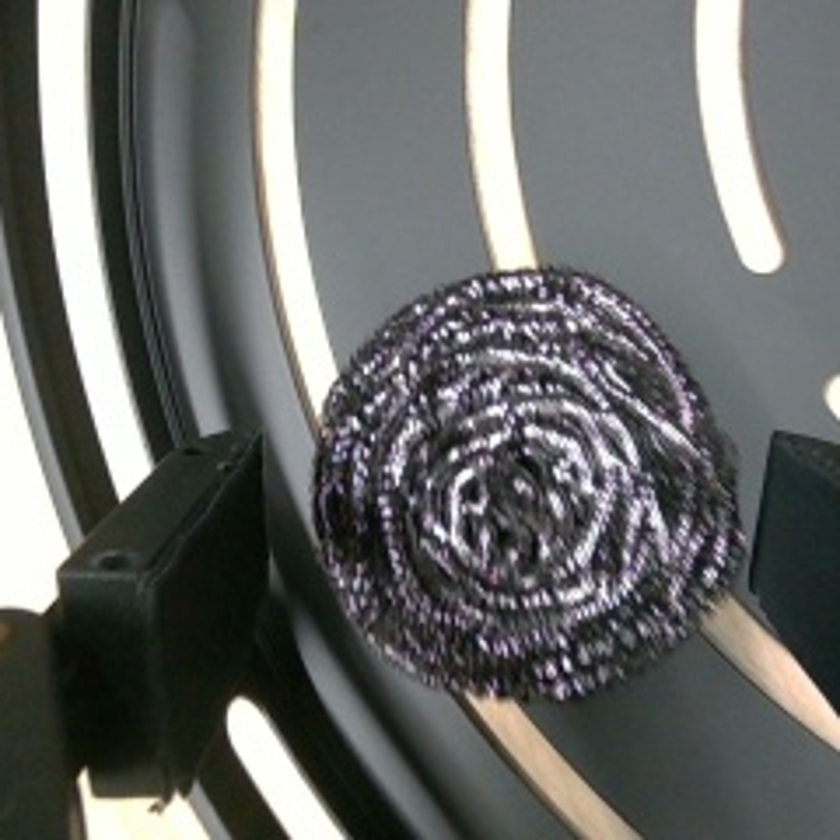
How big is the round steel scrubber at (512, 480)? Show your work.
True size ≈ 5.6 cm
Edges: (421, 297), (612, 679)
Size in pixels = √((612 - 421)² + (679 - 297)²) = 427 px
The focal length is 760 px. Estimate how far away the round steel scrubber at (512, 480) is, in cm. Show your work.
Distance from the camera = focal length · true size / size in pixels = 760 · 5.6 / 427 = 10.0 cm
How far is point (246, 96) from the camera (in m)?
0.142
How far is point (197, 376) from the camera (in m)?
0.142
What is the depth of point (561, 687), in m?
0.098
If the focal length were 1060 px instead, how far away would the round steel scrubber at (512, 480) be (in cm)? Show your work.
Distance from the camera = focal length · true size / size in pixels = 1060 · 5.6 / 427 = 13.9 cm
